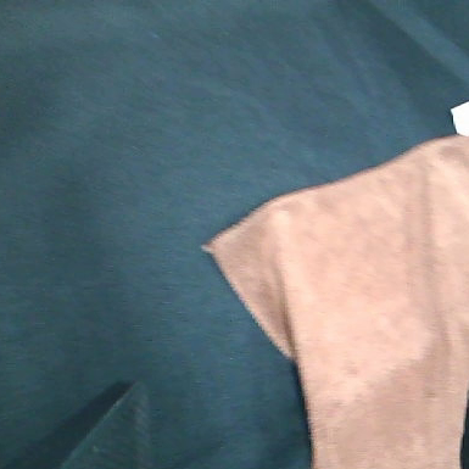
How far do I need to slide sideways to line up with the reddish-brown towel at 456,262? (in cm) Just the number. Use signs: + is right.
+11.6
How much reach is still needed along the approach axis to get level with the reddish-brown towel at 456,262? (in cm) Just the number.
31.5
